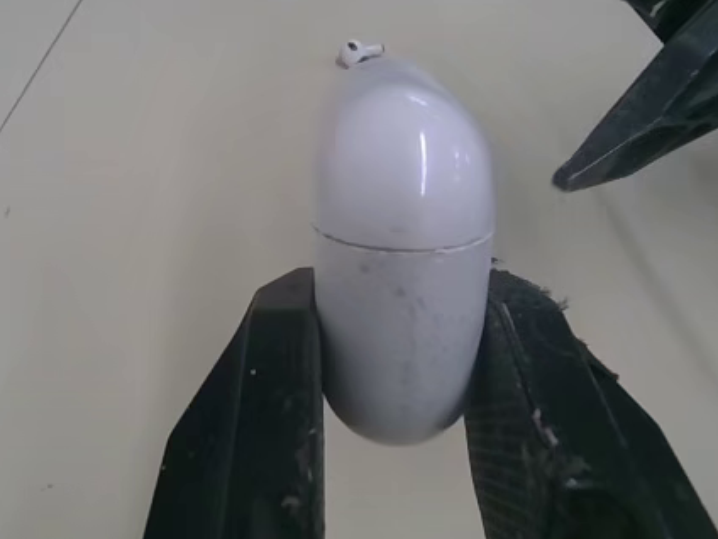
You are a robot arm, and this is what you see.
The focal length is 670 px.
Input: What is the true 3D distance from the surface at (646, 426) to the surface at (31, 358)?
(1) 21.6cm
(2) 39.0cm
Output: 1
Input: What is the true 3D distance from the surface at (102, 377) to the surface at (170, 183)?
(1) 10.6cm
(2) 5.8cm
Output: 1
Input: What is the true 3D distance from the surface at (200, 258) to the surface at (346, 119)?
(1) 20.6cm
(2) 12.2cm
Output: 1
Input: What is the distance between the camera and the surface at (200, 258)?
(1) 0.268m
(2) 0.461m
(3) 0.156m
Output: 1
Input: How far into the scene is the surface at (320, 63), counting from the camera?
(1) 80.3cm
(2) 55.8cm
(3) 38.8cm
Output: 3
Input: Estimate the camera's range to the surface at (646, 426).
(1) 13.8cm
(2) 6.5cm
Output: 2
